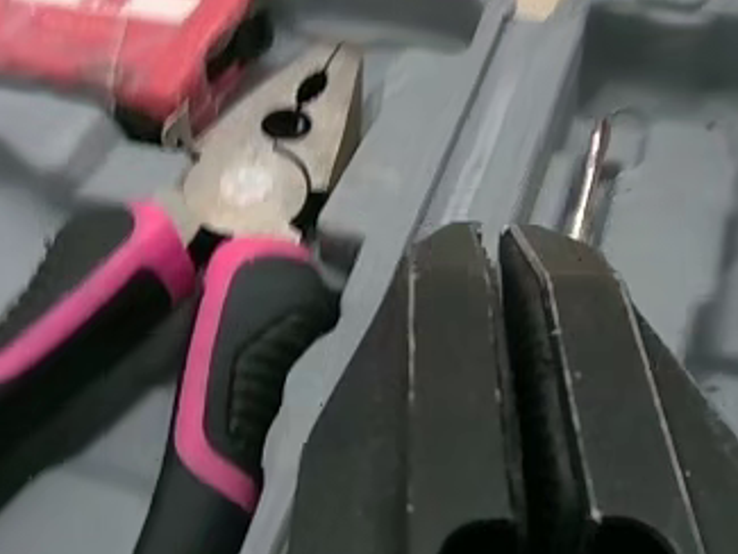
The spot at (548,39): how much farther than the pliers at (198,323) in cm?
Depth difference is 3.6 cm.
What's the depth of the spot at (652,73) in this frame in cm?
That's 18.1 cm.
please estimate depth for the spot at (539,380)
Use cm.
6.9 cm.
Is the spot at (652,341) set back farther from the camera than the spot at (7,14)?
no
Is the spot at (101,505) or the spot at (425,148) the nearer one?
The spot at (101,505).
